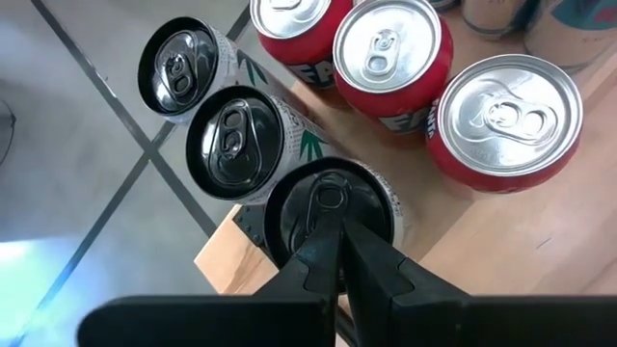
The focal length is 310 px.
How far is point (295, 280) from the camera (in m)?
0.063
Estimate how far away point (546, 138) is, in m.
0.127
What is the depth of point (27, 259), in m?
2.103
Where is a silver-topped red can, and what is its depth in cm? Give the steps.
Pixel: (504, 124)
Edges: (505, 55), (505, 192)
Span in the image = 192 - 55 = 137 px
Real span ≈ 6.0 cm
Distance = focal length * real span / span in the image = 310 * 6.0 / 137 = 13.6 cm
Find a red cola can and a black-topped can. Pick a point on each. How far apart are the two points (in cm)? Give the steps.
Red cola can: pixel (392, 41), depth ≈ 15.6 cm
Black-topped can: pixel (333, 188), depth ≈ 12.3 cm
Gap across the image ≈ 7.9 cm
Depth gap = 15.6 - 12.3 = 3.3 cm
Straight-line distance = sqrt(gap across the image^2 + depth gap^2) = sqrt(7.9^2 + 3.3^2) = 8.6 cm
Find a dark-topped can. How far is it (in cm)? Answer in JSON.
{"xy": [254, 139], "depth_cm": 14.1}
